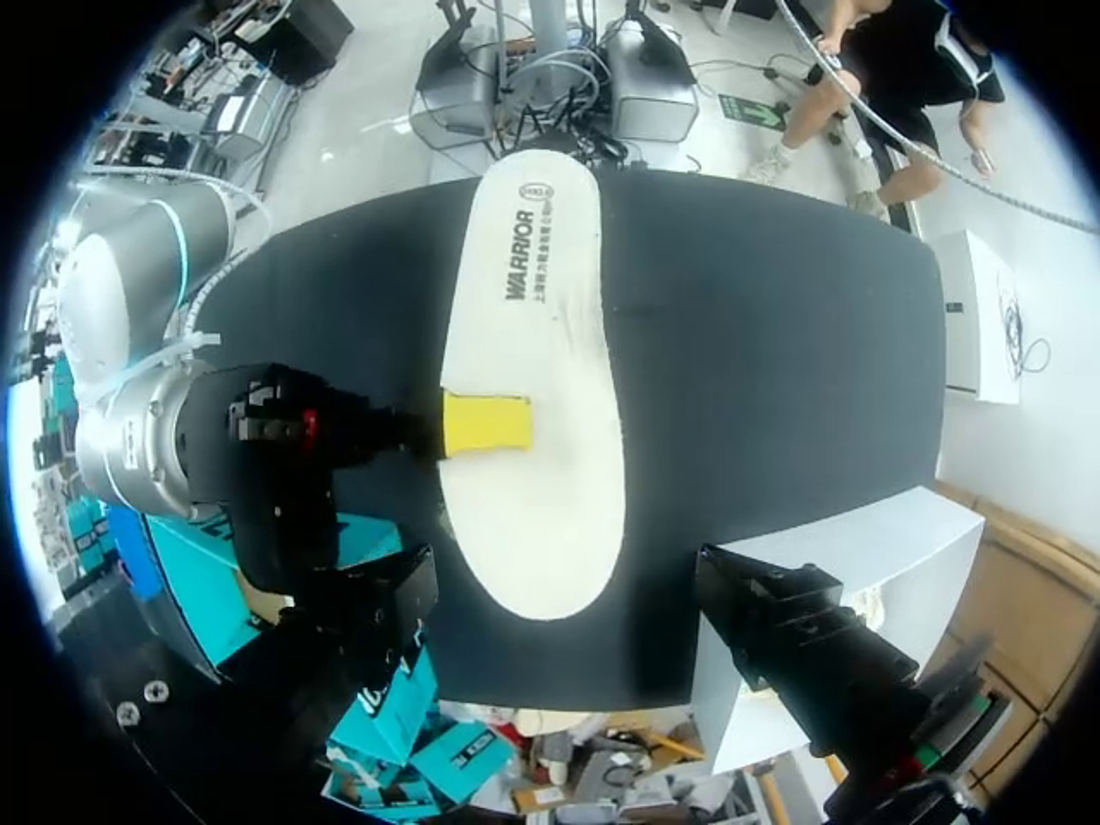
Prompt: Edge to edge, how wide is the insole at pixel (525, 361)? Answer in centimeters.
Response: 7.8

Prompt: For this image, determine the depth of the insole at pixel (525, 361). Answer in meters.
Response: 0.158

